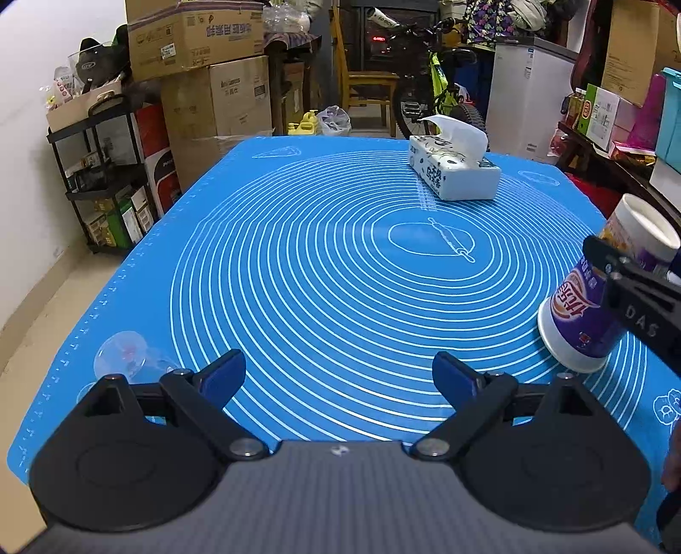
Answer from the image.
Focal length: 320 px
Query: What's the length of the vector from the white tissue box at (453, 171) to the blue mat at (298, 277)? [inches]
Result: approximately 9.3 inches
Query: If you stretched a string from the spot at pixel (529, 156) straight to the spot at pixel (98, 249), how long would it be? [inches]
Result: approximately 78.7 inches
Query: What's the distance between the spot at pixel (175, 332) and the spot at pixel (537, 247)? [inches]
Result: approximately 15.2 inches
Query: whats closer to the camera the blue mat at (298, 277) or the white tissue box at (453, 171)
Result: the blue mat
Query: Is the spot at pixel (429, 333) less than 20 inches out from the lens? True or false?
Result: true
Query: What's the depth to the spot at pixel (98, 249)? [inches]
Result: approximately 40.0 inches
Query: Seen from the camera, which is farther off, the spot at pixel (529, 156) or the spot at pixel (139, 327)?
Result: the spot at pixel (529, 156)
